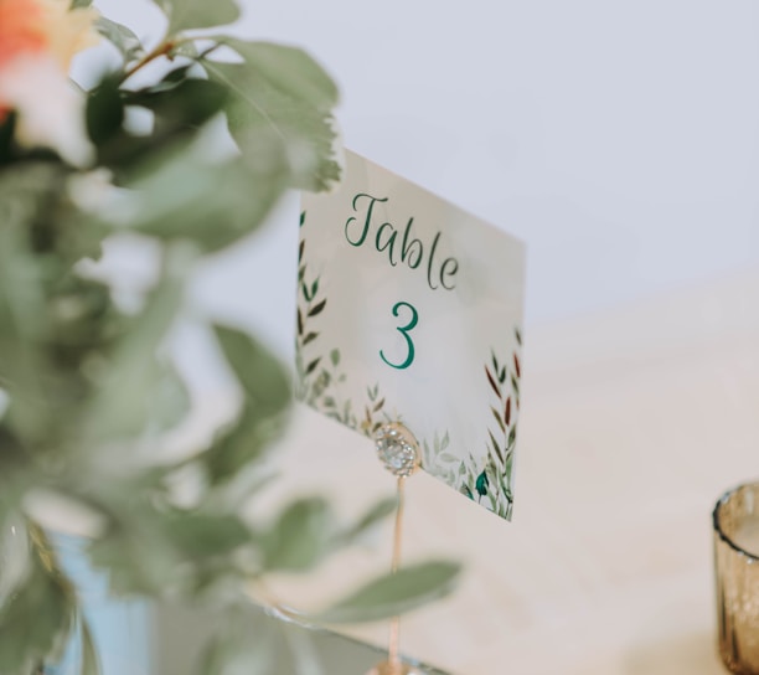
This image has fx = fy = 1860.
Question: The crystal embellishment seen at column 397, row 449 to point column 163, row 102, how far (cm)? Answer in a sentence.
Answer: Point column 163, row 102 lies at a distance from the crystal embellishment seen at column 397, row 449 of about 17.9 centimetres.

Question: I want to know how far the crystal embellishment is from the camera. Use cm. Answer in a sentence.
Answer: The crystal embellishment sits 70.0 centimetres from the camera.

Question: Depth estimate for the table number card, please. Use cm. Answer in a sentence.
Answer: From where the picture was taken, the table number card is about 67.6 centimetres away.

Question: how far is it point column 142, row 523 to the table number card seen at column 413, row 324
Use cm. Answer in a sentence.
Answer: The real-world distance between point column 142, row 523 and the table number card seen at column 413, row 324 is approximately 23.7 centimetres.

Question: Camera-to-point column 163, row 102 range (cm)? Answer in a sentence.
Answer: Relative to the camera, point column 163, row 102 sits at a depth of 58.6 centimetres.

Question: Need to know the nearer one: point column 213, row 519 or point column 24, row 536. Answer in a sentence.
Answer: Looking at point column 213, row 519 and point column 24, row 536, the camera sits closer to point column 213, row 519.

Question: In this picture, how far from the camera is point column 142, row 523 (cm)? Answer in a sentence.
Answer: Looking through the camera, point column 142, row 523 is about 45.6 centimetres away.

